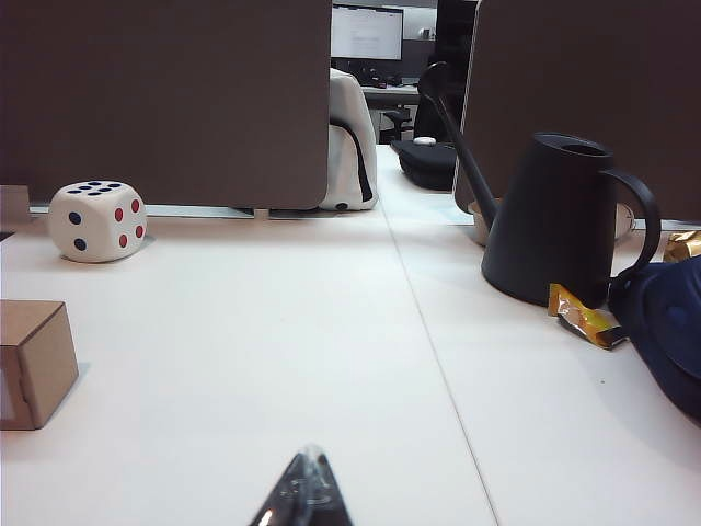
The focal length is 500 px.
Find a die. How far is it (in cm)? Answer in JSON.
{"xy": [95, 216], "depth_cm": 56.9}
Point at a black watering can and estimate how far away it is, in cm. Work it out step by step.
Location: (551, 227)
Edges: (482, 270), (555, 133)
Span in pixels = √((555 − 482)² + (270 − 133)²) = 155 px
Actual span ≈ 17.6 cm
Depth = focal length × actual span / span in pixels = 500 × 17.6 / 155 = 56.8 cm
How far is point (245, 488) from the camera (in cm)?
30.6
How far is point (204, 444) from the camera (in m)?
0.337
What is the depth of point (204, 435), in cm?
34.5
